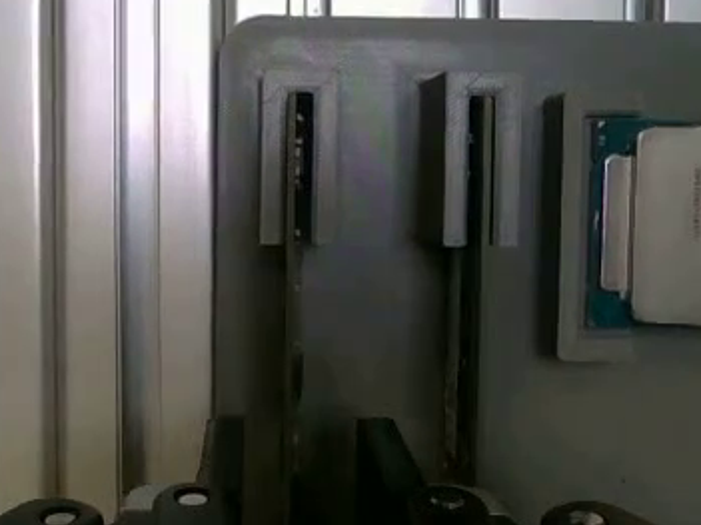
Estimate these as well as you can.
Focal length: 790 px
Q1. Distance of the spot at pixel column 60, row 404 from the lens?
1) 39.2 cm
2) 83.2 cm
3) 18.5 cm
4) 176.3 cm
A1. 3

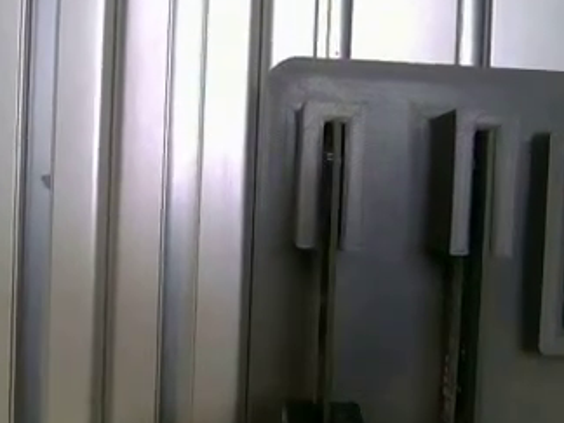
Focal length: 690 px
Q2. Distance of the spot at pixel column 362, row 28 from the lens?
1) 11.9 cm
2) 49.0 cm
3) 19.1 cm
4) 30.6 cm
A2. 3

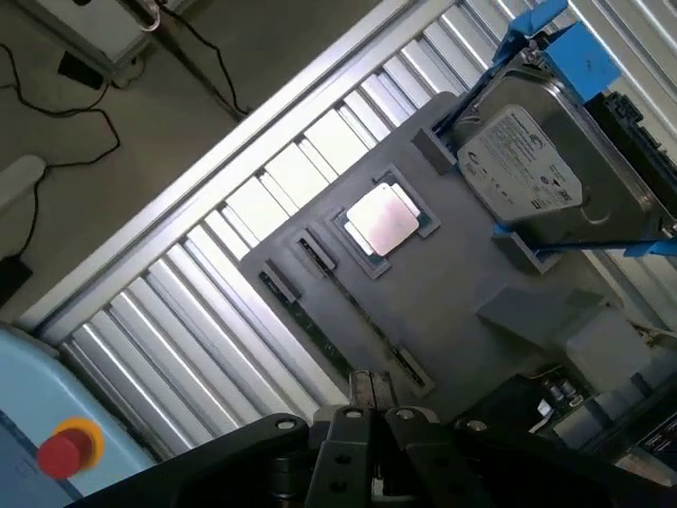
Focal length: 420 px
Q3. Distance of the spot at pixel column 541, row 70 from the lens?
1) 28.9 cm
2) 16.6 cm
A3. 2

